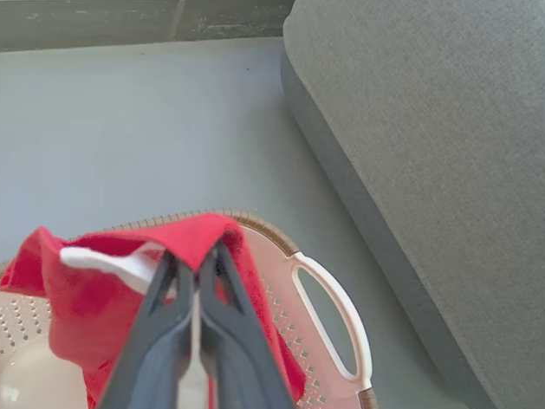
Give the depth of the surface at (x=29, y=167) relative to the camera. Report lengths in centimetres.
41.3cm
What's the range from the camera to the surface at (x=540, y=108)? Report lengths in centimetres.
34.3cm
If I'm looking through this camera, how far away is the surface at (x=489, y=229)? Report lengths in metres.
0.377m
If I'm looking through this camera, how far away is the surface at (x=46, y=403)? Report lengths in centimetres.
31.9cm
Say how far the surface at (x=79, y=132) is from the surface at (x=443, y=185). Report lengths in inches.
14.7in
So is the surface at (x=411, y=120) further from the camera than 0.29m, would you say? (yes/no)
yes
